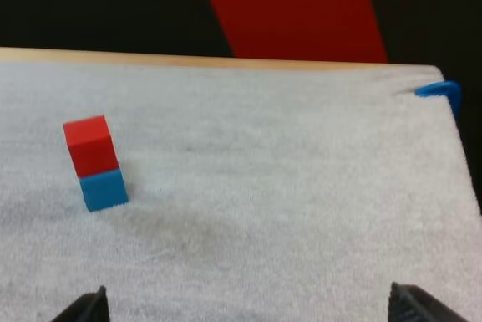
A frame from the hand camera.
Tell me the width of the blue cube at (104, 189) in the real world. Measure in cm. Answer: 3.9 cm
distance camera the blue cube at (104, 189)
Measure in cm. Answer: 49.0 cm
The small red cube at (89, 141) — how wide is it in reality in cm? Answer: 3.8 cm
